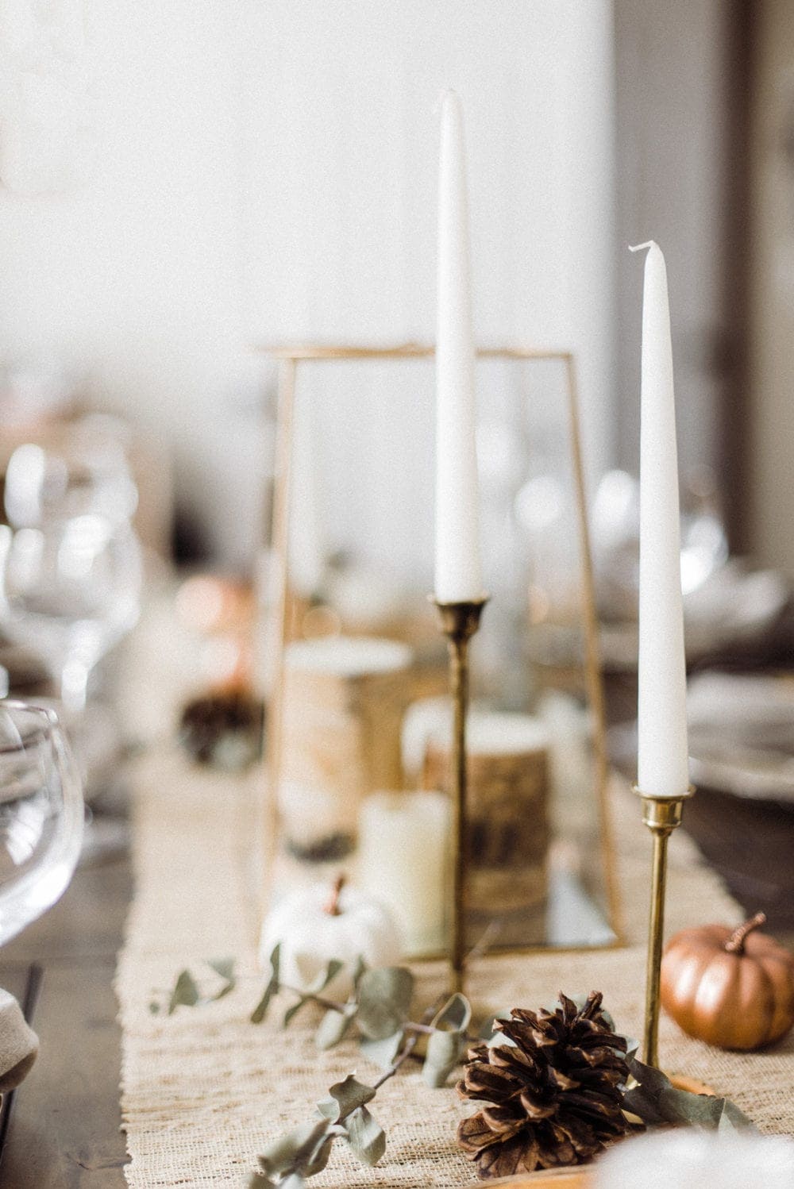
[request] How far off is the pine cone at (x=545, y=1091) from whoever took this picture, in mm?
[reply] 669 mm
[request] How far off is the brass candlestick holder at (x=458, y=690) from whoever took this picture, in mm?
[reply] 775 mm
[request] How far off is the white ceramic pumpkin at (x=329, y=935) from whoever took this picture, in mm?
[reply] 817 mm
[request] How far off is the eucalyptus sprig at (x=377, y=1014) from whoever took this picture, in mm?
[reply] 767 mm
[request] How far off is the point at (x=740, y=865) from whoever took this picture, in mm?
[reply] 1004 mm
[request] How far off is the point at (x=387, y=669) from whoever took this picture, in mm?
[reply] 958 mm
